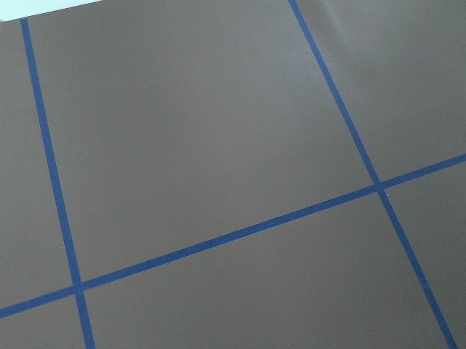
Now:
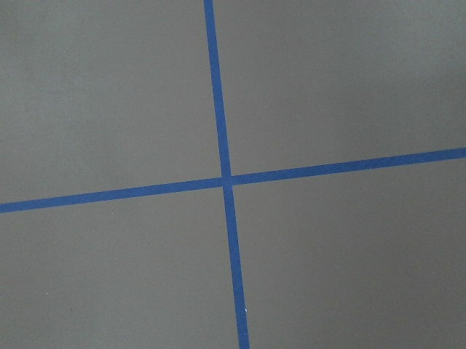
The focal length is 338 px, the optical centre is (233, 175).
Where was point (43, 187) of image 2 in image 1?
out of view
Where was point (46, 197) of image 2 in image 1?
out of view
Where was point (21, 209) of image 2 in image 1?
out of view
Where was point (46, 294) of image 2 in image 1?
out of view
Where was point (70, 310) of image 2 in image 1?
out of view
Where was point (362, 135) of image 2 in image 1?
[221, 206]
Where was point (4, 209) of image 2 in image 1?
out of view
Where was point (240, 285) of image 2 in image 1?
out of view
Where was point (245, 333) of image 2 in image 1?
out of view
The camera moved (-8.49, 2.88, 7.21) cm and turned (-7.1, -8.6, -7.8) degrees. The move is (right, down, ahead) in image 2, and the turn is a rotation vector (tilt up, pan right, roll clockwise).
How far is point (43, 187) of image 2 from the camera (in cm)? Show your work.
Match in image 1: out of view, so can't triangulate
Estimated depth ≈ 36.6 cm
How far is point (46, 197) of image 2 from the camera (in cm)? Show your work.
Match in image 1: out of view, so can't triangulate
Estimated depth ≈ 36.5 cm
